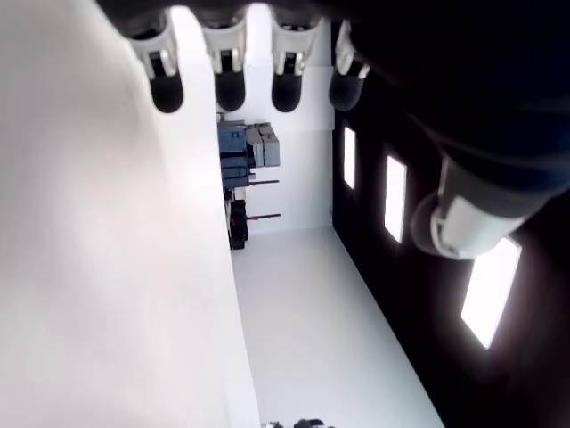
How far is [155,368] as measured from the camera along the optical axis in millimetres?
122
